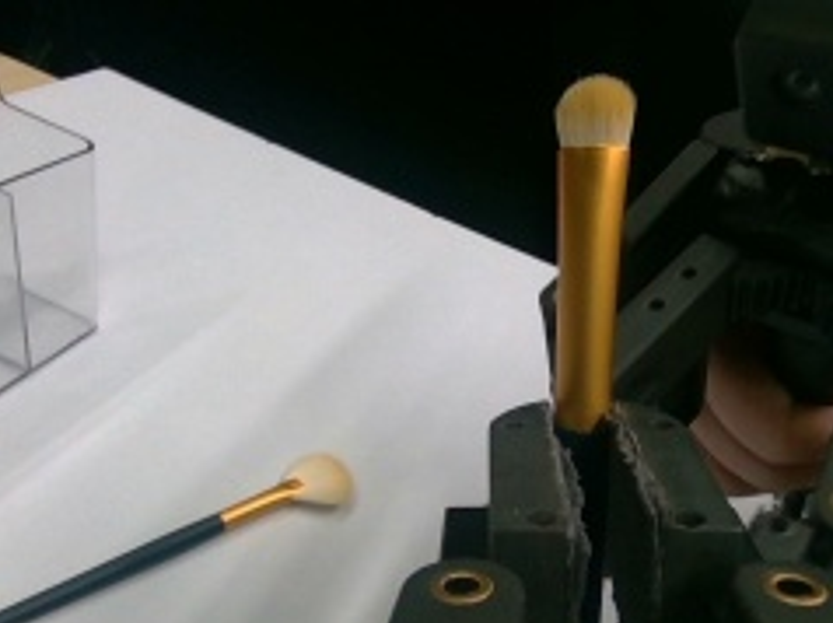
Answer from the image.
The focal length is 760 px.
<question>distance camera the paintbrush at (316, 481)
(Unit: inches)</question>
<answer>12.0 inches.</answer>
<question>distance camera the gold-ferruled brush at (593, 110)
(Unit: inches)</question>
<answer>3.1 inches.</answer>
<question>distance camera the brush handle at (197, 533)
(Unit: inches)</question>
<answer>10.7 inches.</answer>
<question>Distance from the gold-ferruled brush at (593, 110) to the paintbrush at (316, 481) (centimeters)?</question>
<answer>Roughly 24.8 centimeters in a straight line.</answer>
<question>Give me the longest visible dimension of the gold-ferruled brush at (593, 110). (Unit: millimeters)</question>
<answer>39 millimeters or so.</answer>
